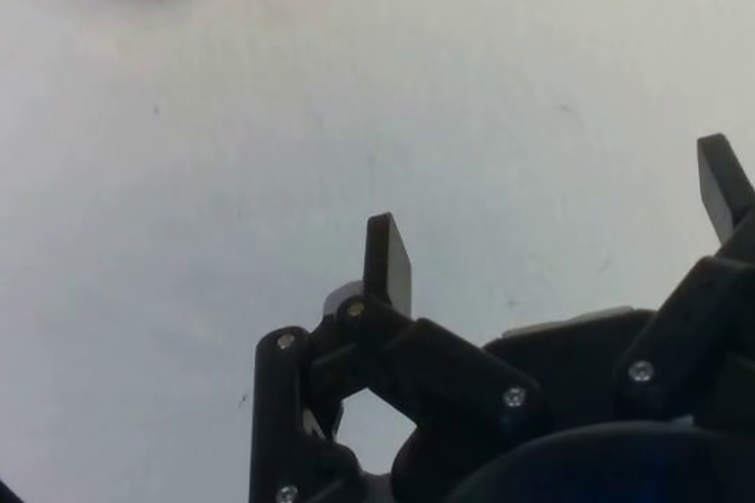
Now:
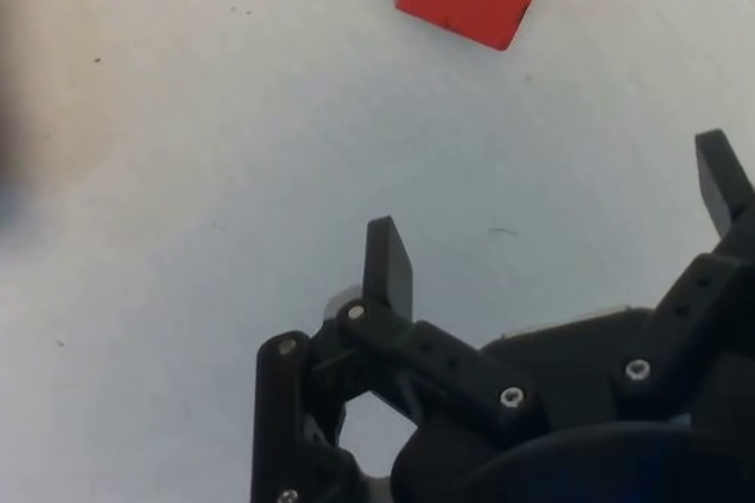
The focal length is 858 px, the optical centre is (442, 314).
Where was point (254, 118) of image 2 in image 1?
out of view
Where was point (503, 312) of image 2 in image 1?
[540, 189]
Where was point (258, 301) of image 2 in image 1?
[344, 118]
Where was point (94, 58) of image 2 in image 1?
out of view
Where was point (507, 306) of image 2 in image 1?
[546, 184]
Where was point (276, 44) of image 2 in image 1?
out of view
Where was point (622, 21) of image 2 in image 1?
out of view
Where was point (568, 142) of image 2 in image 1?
[645, 42]
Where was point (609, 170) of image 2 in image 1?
[667, 78]
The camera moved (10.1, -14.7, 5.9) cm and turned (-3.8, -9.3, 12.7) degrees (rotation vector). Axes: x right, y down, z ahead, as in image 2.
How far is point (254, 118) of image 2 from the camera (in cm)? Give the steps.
Same point in image 1: out of view, so can't triangulate
Estimated depth ≈ 41.5 cm
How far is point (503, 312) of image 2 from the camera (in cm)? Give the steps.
Same point in image 1: (540, 189)
Lens distortion: small
Corrected for the turn = (540, 189) rotated by (3.8, 9.3, -12.7) degrees = (648, 91)
Disparity in y = 91 - 312 = -221 px
Pixels from centre = 91 - 314 = -223 px
Depth = (focal length · move down - pixels from centre · move ahead) / disparity = (858 · (-14.7) - (-223) · 5.9) / (-221) = (-12612.6 - (-1315.7)) / (-221) = -11296.9 / (-221) = 51.1 cm
